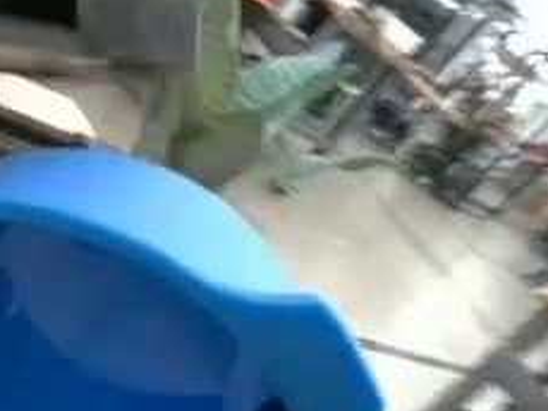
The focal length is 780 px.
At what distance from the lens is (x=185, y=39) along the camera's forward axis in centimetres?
16.0

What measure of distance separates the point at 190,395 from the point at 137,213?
0.056 m

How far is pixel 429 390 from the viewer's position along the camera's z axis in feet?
11.205

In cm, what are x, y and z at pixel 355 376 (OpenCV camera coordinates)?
(0.9, 1.9, 8.7)

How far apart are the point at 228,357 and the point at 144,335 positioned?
0.62 inches

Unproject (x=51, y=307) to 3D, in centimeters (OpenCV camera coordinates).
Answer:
(-4.1, 1.8, 13.7)

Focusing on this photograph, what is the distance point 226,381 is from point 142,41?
67 mm

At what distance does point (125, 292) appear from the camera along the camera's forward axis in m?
0.135

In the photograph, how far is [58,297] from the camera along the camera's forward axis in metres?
0.136

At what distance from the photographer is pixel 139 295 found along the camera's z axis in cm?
13.4

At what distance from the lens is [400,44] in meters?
3.967

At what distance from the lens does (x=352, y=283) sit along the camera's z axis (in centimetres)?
384.3

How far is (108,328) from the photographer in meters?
0.137

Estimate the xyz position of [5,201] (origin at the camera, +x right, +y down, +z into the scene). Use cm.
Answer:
(-3.0, 0.0, 8.6)

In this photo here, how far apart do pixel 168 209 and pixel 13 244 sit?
45 millimetres

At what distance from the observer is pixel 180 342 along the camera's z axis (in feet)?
0.445
